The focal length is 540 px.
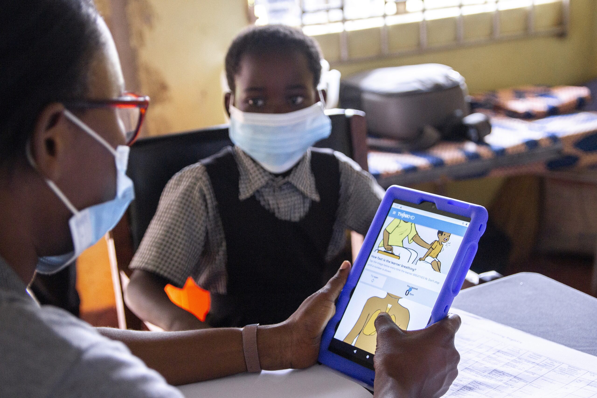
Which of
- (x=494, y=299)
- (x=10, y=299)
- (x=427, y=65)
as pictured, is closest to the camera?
(x=10, y=299)

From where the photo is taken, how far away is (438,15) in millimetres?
2857

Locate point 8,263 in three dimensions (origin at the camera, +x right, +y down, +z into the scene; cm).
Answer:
(-29, 7, 55)

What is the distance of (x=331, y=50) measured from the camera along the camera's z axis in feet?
8.71

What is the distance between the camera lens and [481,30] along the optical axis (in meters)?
2.94

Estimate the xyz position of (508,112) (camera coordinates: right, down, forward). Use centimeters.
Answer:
(105, -44, 271)

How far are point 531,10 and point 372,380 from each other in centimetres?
289

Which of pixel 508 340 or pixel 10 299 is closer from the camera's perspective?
pixel 10 299

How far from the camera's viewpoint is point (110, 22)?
2.04 m

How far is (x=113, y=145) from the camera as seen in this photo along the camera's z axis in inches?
25.2

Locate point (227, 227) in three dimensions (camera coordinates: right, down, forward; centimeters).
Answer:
(-15, 6, 116)

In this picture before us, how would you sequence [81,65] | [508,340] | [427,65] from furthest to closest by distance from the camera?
[427,65]
[508,340]
[81,65]

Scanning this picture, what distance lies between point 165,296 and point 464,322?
0.55 metres

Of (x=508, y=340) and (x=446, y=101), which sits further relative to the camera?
(x=446, y=101)

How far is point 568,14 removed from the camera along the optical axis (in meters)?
3.08

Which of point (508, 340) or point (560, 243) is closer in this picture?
point (508, 340)

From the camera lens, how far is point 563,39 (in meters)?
3.14

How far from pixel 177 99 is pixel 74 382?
2018 millimetres

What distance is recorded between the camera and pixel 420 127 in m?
2.39

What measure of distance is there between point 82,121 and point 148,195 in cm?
74

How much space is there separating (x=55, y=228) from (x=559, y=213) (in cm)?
272

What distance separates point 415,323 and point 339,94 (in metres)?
2.00

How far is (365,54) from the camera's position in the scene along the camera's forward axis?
108 inches
